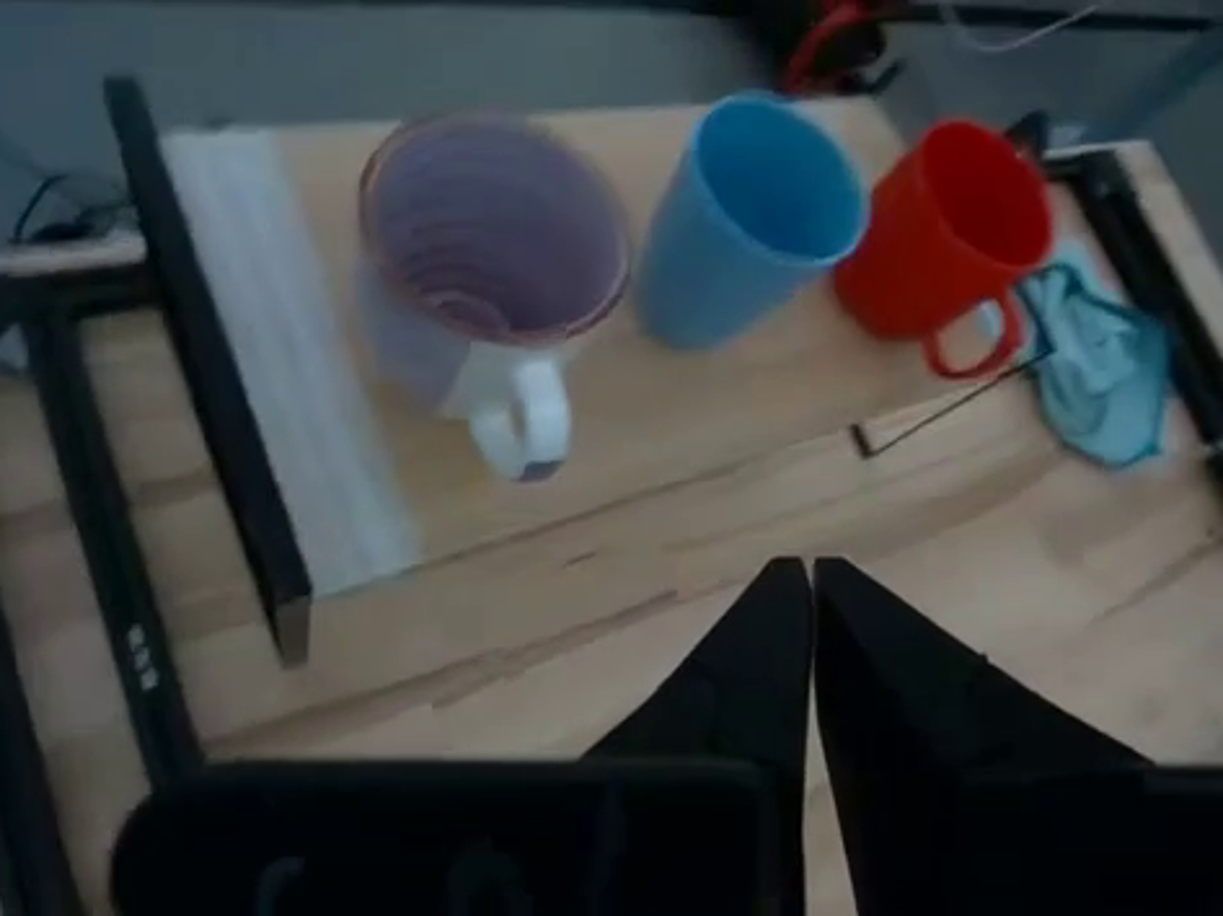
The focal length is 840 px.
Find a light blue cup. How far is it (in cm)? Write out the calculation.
Position in the image: (764, 213)
Edge pixels: (641, 320), (826, 135)
Span in pixels = √((826 - 641)² + (320 - 135)²) = 262 px
Real span ≈ 11.5 cm
Distance from the camera = focal length · real span / span in pixels = 840 · 11.5 / 262 = 36.9 cm
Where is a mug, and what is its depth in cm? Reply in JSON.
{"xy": [492, 270], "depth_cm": 34.3}
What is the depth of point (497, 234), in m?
0.324
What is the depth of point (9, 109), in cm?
122.6
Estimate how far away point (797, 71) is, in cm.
203.8
